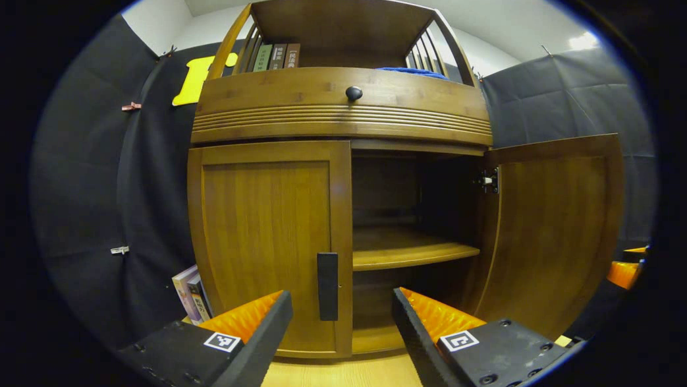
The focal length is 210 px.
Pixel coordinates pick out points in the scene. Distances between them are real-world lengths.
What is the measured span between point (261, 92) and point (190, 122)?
610 mm

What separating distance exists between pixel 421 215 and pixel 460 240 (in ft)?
0.821

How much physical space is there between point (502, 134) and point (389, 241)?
974 mm

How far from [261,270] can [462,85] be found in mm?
539

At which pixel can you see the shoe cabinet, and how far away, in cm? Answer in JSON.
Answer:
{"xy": [342, 110], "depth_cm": 31.0}

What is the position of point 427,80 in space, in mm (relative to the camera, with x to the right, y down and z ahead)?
(156, -234, 313)

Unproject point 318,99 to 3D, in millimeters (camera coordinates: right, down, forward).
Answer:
(-40, -172, 308)

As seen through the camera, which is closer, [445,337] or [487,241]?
[445,337]

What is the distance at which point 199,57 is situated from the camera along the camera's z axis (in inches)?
24.98

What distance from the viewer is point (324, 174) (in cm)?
31.7

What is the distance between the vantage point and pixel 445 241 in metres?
0.421

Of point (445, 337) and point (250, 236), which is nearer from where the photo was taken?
point (445, 337)

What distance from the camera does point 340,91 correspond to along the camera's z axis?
0.311m

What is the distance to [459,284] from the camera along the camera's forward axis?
0.397 metres

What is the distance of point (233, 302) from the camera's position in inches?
12.14

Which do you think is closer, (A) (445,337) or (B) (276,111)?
(A) (445,337)

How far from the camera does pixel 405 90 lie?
1.026ft

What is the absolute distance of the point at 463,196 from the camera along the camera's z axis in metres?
0.413
